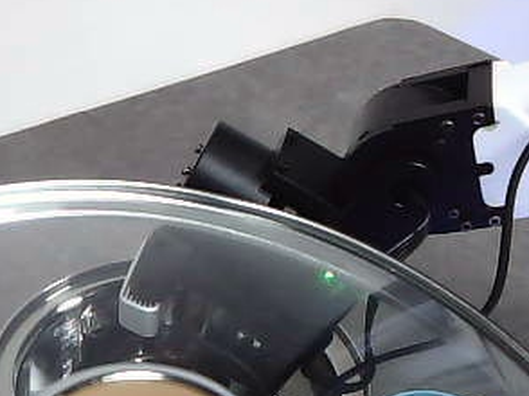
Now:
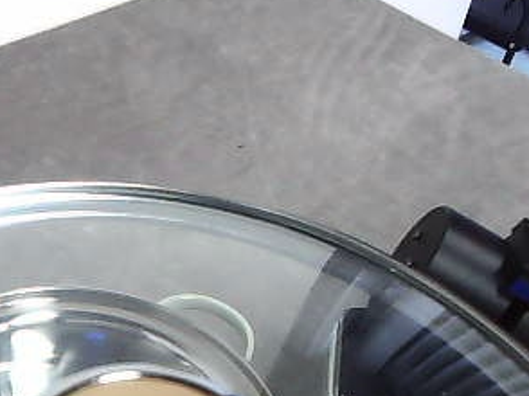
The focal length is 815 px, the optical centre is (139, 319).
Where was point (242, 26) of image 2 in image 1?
[359, 77]
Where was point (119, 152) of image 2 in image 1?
hidden
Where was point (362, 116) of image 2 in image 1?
hidden
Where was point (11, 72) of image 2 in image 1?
[151, 113]
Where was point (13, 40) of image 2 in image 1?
[154, 88]
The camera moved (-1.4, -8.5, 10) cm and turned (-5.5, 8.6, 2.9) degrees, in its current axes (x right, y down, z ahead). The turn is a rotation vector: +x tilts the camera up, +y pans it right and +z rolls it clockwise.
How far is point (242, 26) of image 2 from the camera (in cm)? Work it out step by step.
Same point in image 1: (359, 77)
Lens distortion: small
With the camera's turn undone = (359, 77) rotated by (5.5, -8.6, -2.9) degrees = (223, -11)
Disparity in y = -11 - 26 = -37 px
Pixels from centre = -11 - 319 = -330 px
Depth = (focal length · move down - pixels from centre · move ahead) / disparity = (815 · (-8.5) - (-330) · 10) / (-37) = (-6927.5 - (-3300)) / (-37) = -3627.5 / (-37) = 98.0 cm
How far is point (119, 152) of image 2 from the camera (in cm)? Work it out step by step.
Same point in image 1: hidden, so can't triangulate
Depth ≈ 80.0 cm
